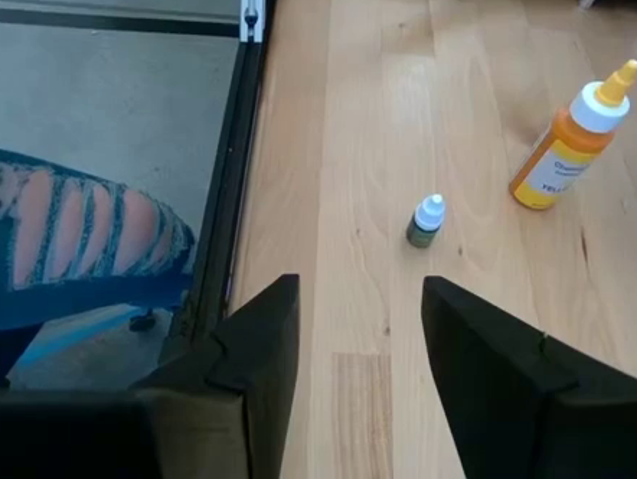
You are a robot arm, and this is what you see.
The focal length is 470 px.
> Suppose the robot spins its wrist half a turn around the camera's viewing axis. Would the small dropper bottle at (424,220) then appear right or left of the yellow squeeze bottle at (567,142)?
Right.
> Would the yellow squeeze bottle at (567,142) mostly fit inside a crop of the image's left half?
No.
